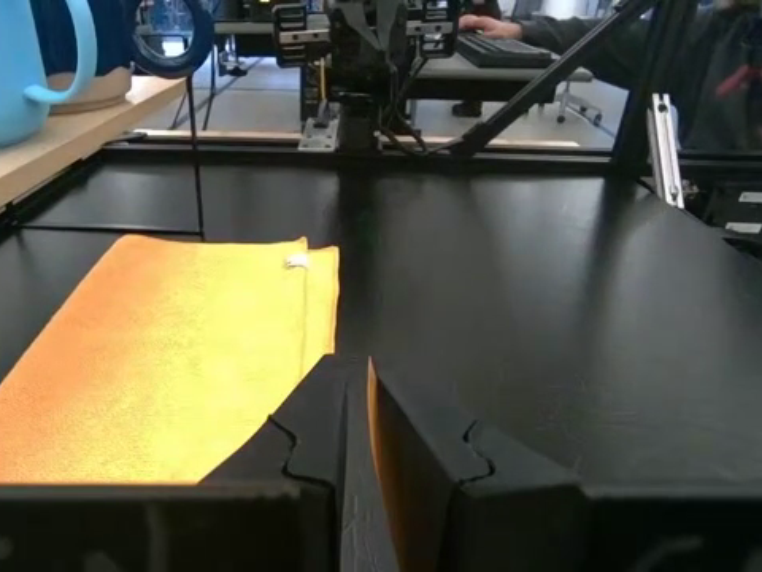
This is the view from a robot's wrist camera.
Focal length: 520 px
Is the orange cloth seen at [188, 334] leftward or rightward of the gripper?
Answer:
left
Quick check: fingertips to the orange cloth seen at [188, 334], along the approach axis, how far in centimeters? Just the number.
Answer:
22.7
